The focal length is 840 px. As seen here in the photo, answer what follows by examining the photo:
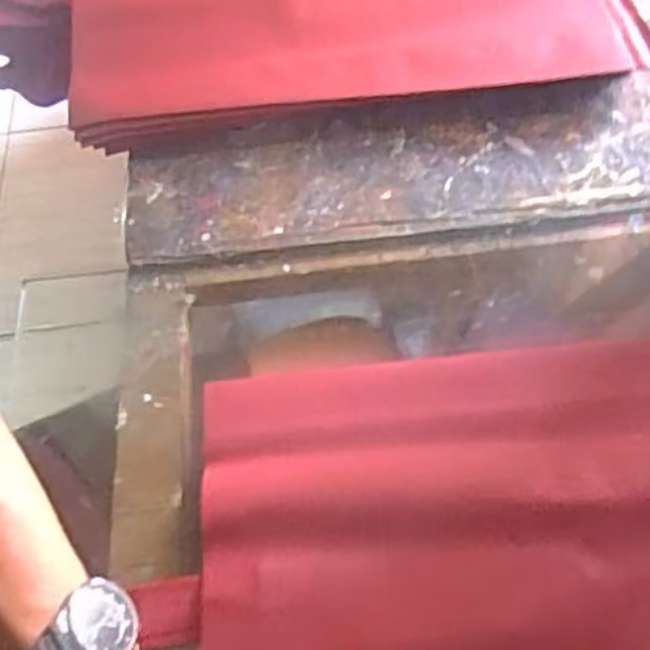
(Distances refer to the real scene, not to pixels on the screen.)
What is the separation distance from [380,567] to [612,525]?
13.2cm

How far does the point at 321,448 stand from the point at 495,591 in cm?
12.6

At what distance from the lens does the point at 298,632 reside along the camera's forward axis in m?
0.482

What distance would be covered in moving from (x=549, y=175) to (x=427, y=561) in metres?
0.285

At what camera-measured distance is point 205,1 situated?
65.6 cm

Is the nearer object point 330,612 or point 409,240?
point 330,612

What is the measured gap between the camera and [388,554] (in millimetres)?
500

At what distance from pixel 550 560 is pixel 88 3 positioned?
0.531 meters

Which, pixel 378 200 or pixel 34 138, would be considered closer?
pixel 378 200

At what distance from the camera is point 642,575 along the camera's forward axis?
1.583 feet

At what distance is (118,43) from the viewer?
63.0 cm

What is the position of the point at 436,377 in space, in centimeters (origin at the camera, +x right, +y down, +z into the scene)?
(7.1, 3.0, 54.4)

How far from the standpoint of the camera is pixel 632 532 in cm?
49.2

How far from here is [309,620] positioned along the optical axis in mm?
485

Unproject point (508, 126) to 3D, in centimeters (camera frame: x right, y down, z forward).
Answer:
(14.2, -15.4, 62.7)

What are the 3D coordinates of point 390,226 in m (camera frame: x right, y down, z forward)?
(0.048, -0.073, 0.599)

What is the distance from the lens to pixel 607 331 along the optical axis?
1.815ft

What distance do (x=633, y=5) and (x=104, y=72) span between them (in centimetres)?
44.1

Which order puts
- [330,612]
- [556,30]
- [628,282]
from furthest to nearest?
[556,30] → [628,282] → [330,612]

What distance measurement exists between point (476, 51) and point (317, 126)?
0.445ft

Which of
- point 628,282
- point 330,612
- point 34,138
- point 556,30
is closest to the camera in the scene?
point 330,612

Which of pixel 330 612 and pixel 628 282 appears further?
pixel 628 282

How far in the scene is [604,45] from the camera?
600 mm
